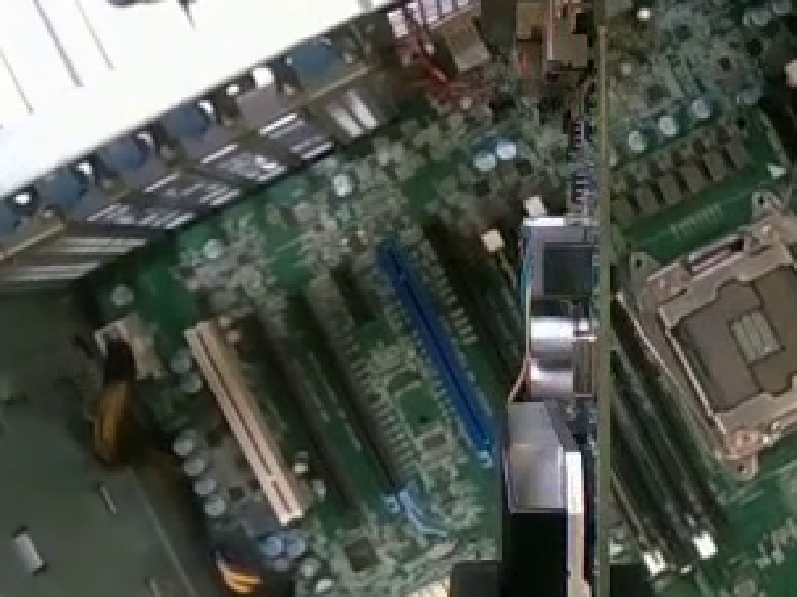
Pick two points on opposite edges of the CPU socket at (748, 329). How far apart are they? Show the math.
Actual size ≈ 8.0 cm
Edge pixels: (711, 248), (794, 430)
Size in pixels = sqrt((794 - 711)^2 + (430 - 248)^2) = 200 px
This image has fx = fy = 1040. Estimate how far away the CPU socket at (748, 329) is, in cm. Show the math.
Distance from the camera = focal length * actual size / size in pixels = 1040 * 8.0 / 200 = 41.6 cm
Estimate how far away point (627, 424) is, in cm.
41.7
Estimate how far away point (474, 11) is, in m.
0.39
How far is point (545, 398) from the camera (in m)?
0.17
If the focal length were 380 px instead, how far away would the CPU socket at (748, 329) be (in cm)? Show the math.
Distance from the camera = focal length * actual size / size in pixels = 380 * 8.0 / 200 = 15.2 cm
